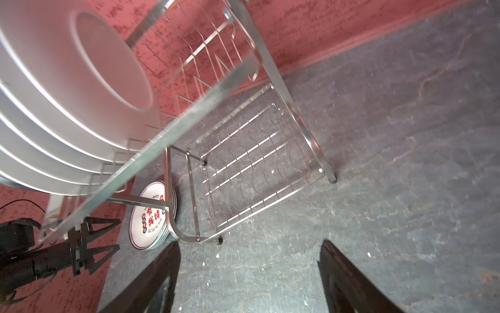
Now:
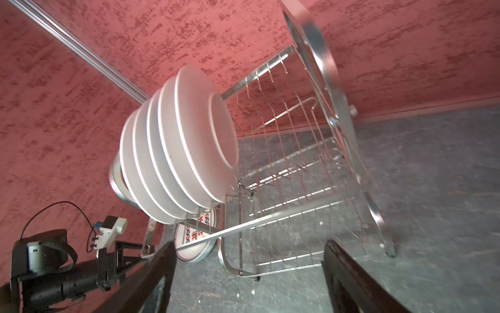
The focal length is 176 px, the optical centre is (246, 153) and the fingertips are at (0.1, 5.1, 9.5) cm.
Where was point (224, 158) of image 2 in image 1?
[117, 95]
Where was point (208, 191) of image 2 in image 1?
[94, 132]
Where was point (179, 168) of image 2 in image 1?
[30, 98]
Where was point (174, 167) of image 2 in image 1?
[18, 98]
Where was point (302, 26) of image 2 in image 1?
out of view
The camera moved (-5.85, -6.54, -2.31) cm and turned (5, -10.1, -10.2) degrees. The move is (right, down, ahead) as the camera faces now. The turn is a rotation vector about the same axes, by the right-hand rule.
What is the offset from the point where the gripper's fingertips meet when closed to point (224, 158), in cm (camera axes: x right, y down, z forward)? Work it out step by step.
Same point in image 1: (117, 95)
Lens distortion: small
Corrected for the turn = (117, 95) rotated by (-5, 10.1, 10.2) degrees = (171, 100)
Disparity in y = 100 - 158 = -58 px
Pixels from centre = 100 - 153 = -53 px
Depth = (focal length * move down - pixels from centre * move ahead) / disparity = (176 * (-6.54) - (-53) * (-2.31)) / (-58) = (-1151.04 - 122.43) / (-58) = -1273.47 / (-58) = 22.0 cm
Right of the camera = (x - centre x) * depth / focal length = (224 - 246) * 22.0 / 176 = -2.8 cm
Down from the camera = (y - centre y) * depth / focal length = (158 - 153) * 22.0 / 176 = 0.6 cm
From the fingertips = (right, down, depth) - fingertips = (-2.8, 0.6, 22.0) - (0.1, 5.1, 9.5) = (-2.9, -4.5, 12.5) cm
Between the fingers? no
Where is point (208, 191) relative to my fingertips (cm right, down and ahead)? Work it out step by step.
Same point in image 1: (94, 132)
Lens distortion: small
Corrected for the turn = (94, 132) rotated by (-5, 10.1, 10.2) degrees = (146, 128)
Disparity in y = 128 - 191 = -63 px
Pixels from centre = 128 - 153 = -25 px
Depth = (focal length * move down - pixels from centre * move ahead) / disparity = (176 * (-6.54) - (-25) * (-2.31)) / (-63) = (-1151.04 - 57.75) / (-63) = -1208.79 / (-63) = 19.2 cm
Right of the camera: about -4.2 cm
Down from the camera: about 3.8 cm
From the fingertips = (right, down, depth) - fingertips = (-4.2, 3.8, 19.2) - (0.1, 5.1, 9.5) = (-4.3, -1.3, 9.7) cm
Between the fingers? no
